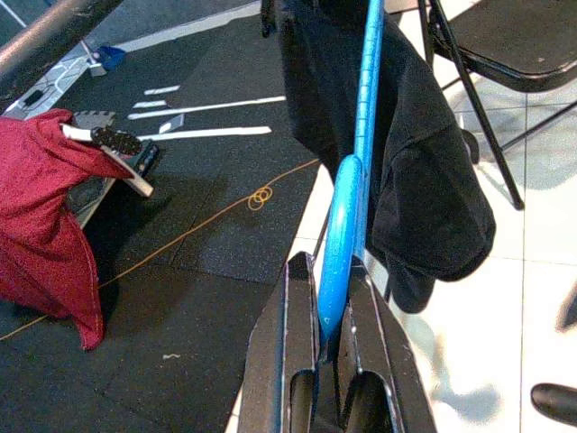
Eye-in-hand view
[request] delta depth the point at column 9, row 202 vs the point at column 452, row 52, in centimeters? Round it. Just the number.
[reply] 26
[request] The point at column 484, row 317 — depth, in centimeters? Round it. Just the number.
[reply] 85
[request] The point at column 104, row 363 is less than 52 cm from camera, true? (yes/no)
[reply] No
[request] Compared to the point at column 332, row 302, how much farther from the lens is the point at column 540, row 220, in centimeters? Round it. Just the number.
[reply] 86
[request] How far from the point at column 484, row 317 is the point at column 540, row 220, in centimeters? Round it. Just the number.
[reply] 31
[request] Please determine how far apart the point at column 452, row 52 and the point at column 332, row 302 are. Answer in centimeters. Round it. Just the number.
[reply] 89
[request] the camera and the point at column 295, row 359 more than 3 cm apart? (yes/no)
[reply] Yes
